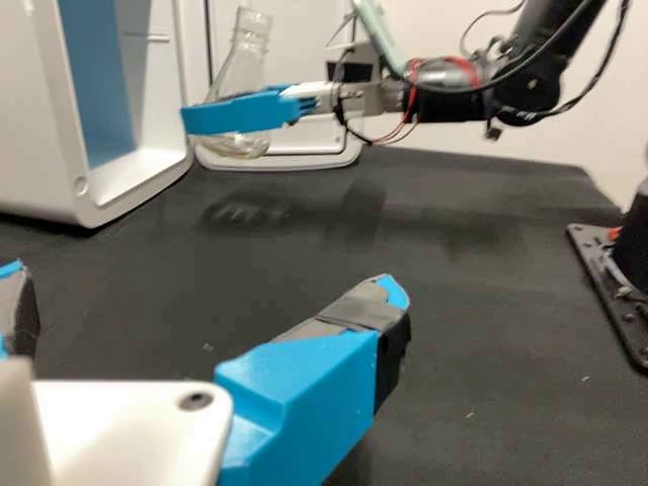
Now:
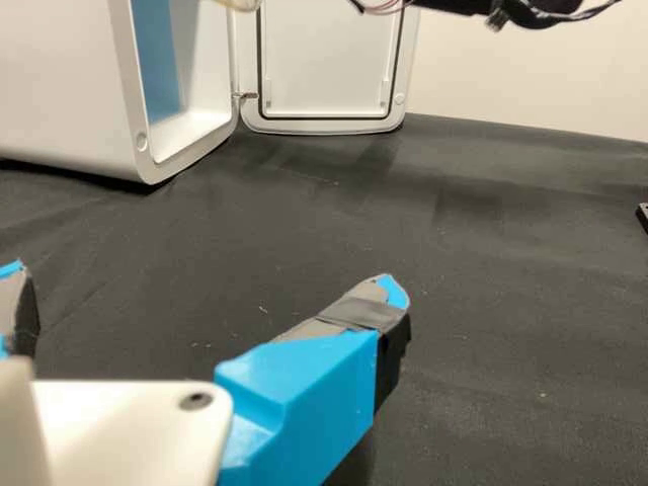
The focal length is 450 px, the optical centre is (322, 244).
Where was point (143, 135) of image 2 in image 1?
[82, 179]
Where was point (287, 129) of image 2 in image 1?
[243, 166]
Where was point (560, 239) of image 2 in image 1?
[503, 264]
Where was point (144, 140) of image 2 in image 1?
[83, 184]
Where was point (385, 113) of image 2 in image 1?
[340, 149]
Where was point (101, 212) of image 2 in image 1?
[41, 257]
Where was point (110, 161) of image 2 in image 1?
[51, 206]
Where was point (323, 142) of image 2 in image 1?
[279, 177]
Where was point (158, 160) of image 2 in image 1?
[100, 203]
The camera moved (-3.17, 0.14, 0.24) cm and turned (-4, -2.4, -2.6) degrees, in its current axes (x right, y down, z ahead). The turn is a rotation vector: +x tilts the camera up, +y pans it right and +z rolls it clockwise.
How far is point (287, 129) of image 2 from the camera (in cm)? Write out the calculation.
Same point in image 1: (243, 166)
Lens distortion: small
With the camera's turn undone = (243, 166) rotated by (4, 2.4, 2.6) degrees = (266, 131)
Parallax in x = 266 - 287 = -21 px
Pixels from centre = 266 - 322 = -56 px
Depth = (focal length * move right - pixels from centre * move ahead) / parallax = (450 * (-3.17) - (-56) * 0.24) / (-21) = (-1426.5 - (-13.44)) / (-21) = -1413.06 / (-21) = 67.3 cm
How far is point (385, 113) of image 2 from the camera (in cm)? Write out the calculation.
Same point in image 1: (340, 149)
Lens distortion: small
With the camera's turn undone = (340, 149) rotated by (4, 2.4, 2.6) degrees = (365, 117)
Parallax in x = 365 - 385 = -20 px
Pixels from centre = 365 - 322 = 43 px
Depth = (focal length * move right - pixels from centre * move ahead) / parallax = (450 * (-3.17) - 43 * 0.24) / (-20) = (-1426.5 - 10.32) / (-20) = -1436.82 / (-20) = 71.8 cm
